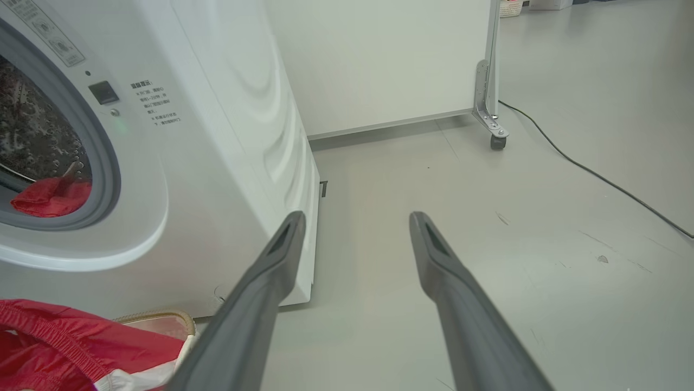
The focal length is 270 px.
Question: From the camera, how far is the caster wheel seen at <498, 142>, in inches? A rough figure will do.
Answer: 32 inches

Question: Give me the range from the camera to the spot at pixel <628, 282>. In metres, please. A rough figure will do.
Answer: 0.46 metres

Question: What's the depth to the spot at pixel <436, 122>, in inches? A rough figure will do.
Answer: 41 inches

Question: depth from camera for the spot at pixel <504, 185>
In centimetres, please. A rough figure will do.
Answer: 71 centimetres

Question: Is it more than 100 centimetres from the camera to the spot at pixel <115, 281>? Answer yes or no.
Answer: no

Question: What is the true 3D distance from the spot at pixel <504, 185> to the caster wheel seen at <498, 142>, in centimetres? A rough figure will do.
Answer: 18 centimetres

